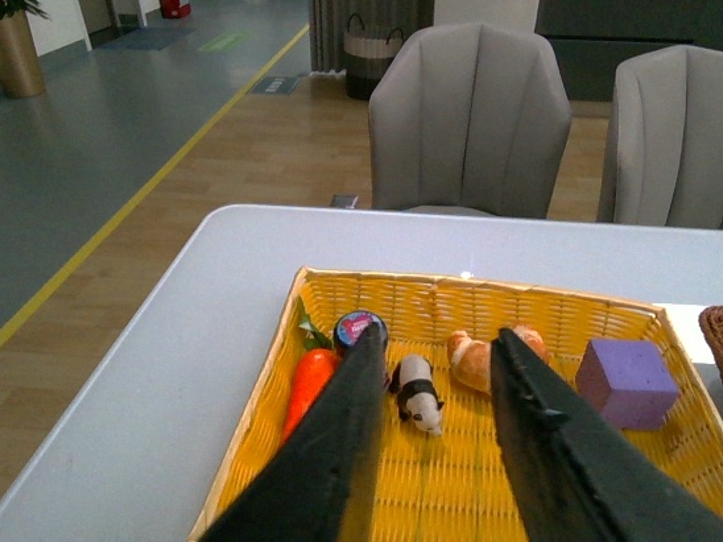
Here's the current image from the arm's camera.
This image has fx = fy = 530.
Prompt: need to line the fingers up with the basket located at column 443, row 488, which way, left or right?
Response: With respect to the fingers, the basket located at column 443, row 488 is located on the right.

Prompt: Determine if the end effector, advanced 300mm along its pointing direction, would still be short of the basket located at column 443, row 488. (yes/no)
Response: No

